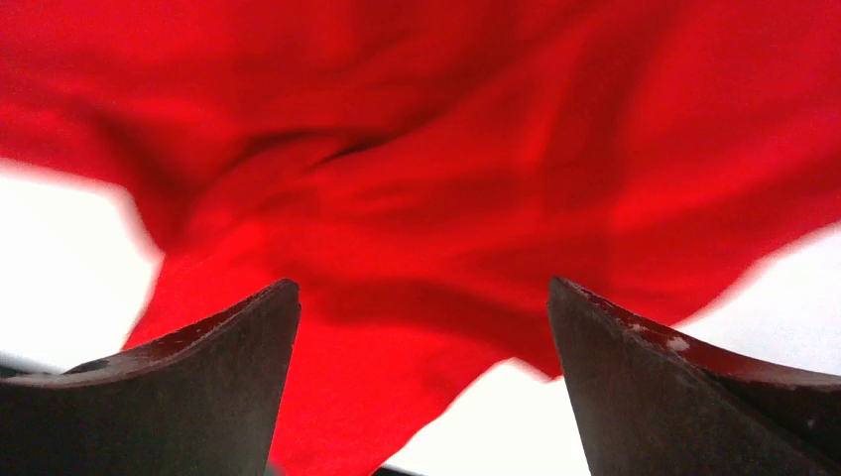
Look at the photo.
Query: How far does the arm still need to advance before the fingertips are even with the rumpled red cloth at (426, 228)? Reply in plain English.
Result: For the fingertips to be even with the rumpled red cloth at (426, 228), the arm must advance 40 millimetres.
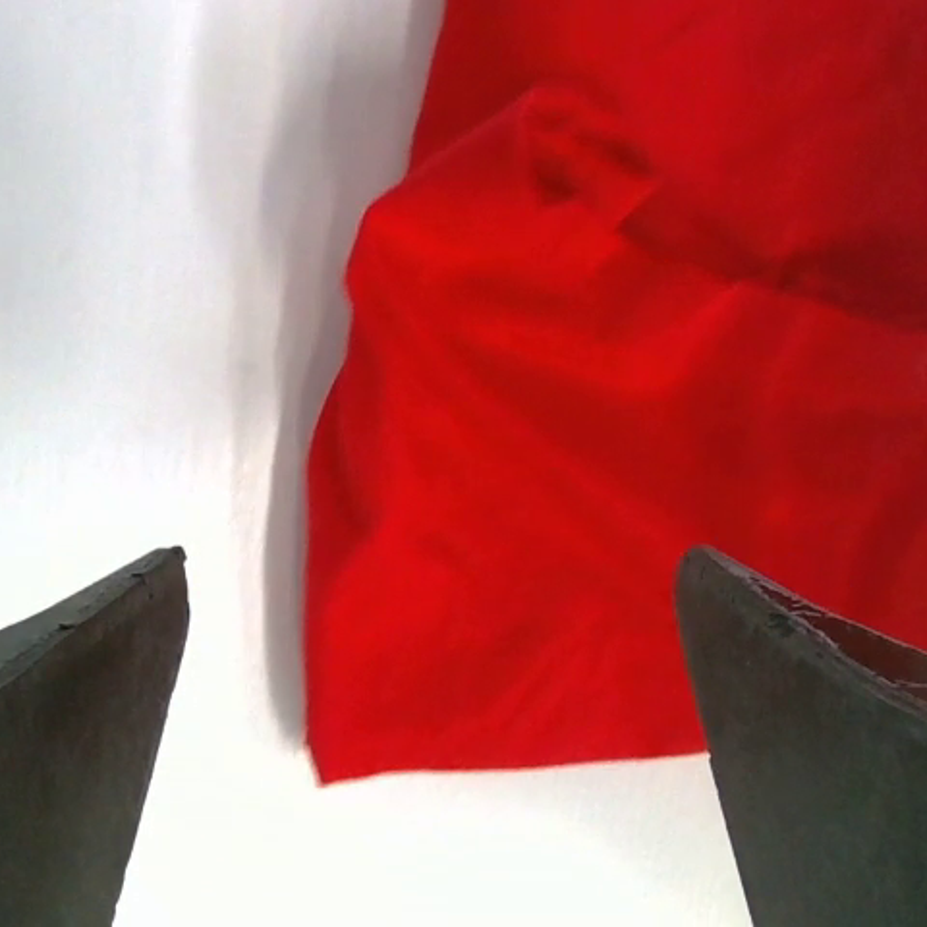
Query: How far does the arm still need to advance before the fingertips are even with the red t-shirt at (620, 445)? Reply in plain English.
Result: For the fingertips to be even with the red t-shirt, the arm must advance 88 millimetres.
